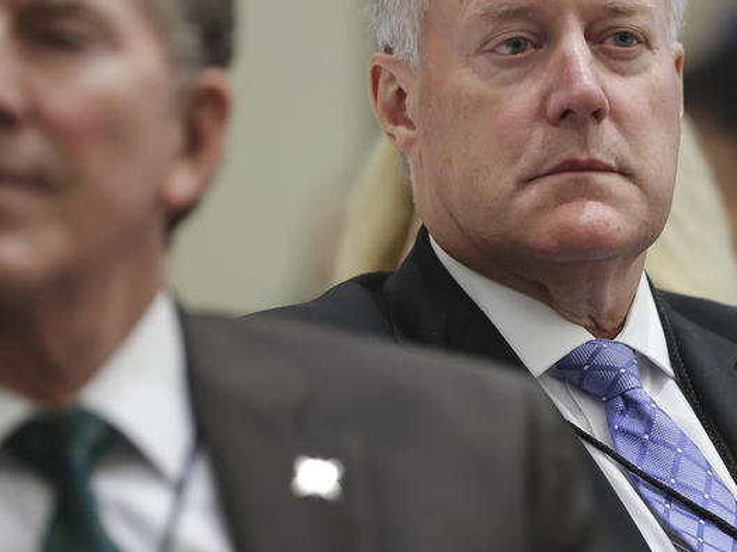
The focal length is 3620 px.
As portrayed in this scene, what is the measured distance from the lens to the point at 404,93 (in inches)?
161

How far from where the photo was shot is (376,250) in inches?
182

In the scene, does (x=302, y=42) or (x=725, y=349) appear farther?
(x=302, y=42)

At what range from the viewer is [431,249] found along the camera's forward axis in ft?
12.8

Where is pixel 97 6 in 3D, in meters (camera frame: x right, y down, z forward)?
(-0.18, -0.18, 2.47)

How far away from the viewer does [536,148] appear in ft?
12.3

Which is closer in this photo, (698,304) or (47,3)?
(47,3)

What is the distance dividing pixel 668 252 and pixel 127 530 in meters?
2.42

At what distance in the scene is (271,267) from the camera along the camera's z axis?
9651 mm

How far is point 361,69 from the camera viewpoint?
9.93m

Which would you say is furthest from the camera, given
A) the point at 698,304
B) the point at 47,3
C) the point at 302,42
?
the point at 302,42

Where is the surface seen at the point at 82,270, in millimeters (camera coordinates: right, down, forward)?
(-198, -4, 2500)

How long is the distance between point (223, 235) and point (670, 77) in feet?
18.2

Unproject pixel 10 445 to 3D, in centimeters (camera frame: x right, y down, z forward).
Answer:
(-25, 12, 253)

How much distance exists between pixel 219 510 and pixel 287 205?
7.12 m

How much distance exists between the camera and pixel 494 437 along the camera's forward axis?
8.91ft

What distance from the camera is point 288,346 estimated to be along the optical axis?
2854 mm

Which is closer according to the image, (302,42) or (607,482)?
(607,482)

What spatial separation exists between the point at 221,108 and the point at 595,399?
1084 mm

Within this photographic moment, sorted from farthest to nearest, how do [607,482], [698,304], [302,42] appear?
[302,42] > [698,304] > [607,482]

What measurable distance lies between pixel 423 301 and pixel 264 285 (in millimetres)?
5882

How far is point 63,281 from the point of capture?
2480 mm

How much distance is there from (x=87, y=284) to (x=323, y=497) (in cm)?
24
